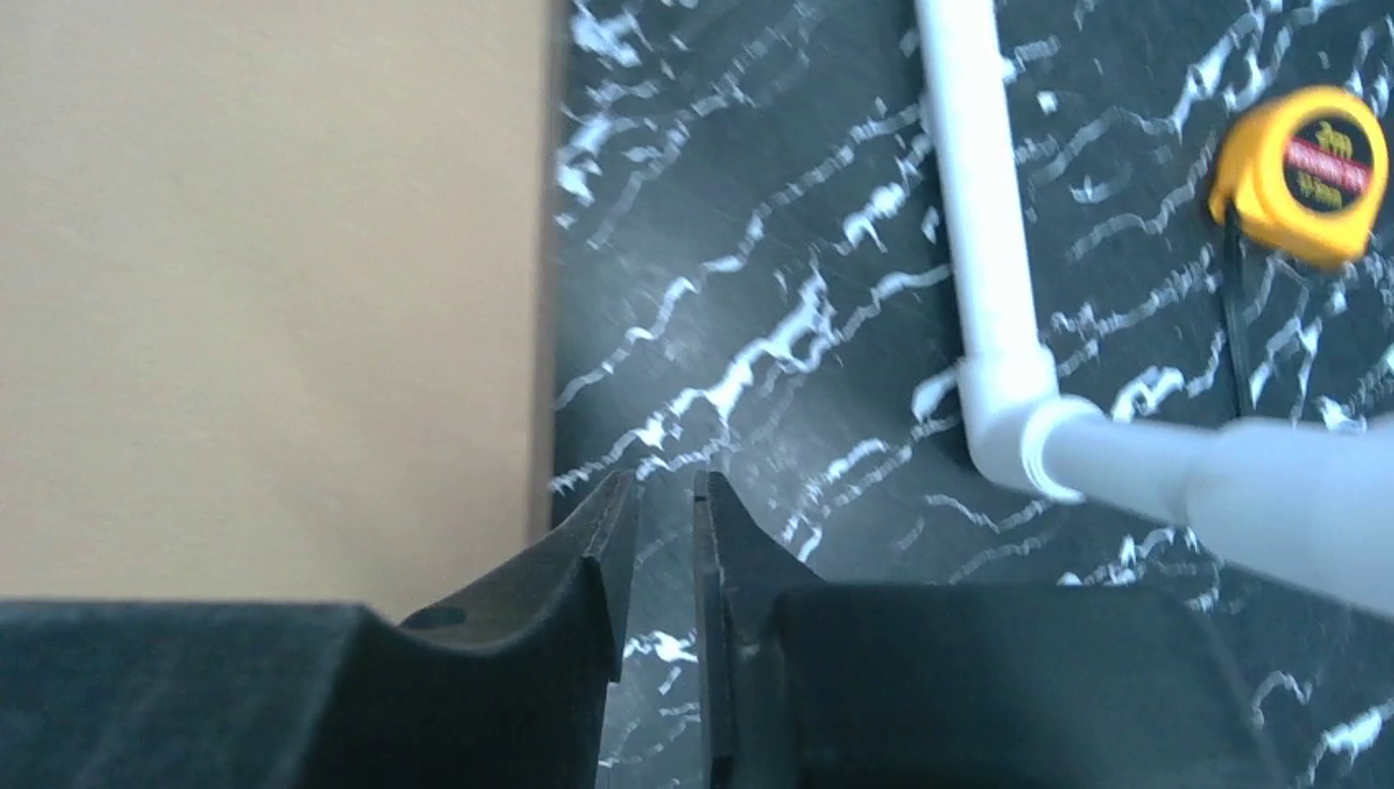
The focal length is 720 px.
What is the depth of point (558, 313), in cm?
25.7
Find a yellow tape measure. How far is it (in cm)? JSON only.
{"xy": [1304, 155], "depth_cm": 26.9}
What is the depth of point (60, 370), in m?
0.238
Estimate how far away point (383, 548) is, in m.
0.253
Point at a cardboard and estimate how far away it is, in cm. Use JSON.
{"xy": [278, 311], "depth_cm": 24.5}
